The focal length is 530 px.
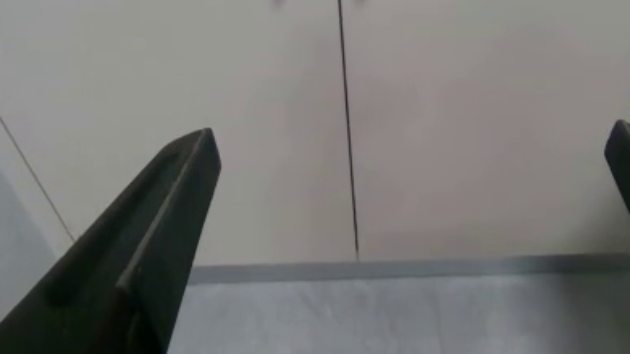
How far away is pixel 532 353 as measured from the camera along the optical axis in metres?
0.783

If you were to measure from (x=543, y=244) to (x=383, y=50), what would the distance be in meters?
0.413

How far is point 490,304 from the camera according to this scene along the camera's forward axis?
0.852 meters

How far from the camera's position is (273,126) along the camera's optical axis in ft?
2.104

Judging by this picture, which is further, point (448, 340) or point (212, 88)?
point (448, 340)

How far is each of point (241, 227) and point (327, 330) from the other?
0.234 m

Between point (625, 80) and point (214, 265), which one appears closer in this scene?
point (625, 80)

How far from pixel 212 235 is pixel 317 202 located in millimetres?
164

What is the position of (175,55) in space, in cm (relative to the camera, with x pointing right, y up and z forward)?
(-14.7, 13.0, 58.2)

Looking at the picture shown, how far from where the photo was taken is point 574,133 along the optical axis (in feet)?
2.035

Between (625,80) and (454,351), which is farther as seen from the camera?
(454,351)

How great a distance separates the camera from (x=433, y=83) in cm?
58.6

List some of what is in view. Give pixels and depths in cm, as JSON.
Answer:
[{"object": "cabinet doors", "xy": [352, 31], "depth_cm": 55.1}]

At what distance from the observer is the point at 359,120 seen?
62.8 cm

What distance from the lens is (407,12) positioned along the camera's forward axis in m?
0.531

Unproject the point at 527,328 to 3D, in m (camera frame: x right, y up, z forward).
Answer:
(0.340, -0.243, 0.814)

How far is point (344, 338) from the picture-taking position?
84.3 centimetres

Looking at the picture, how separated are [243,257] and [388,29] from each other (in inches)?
16.58
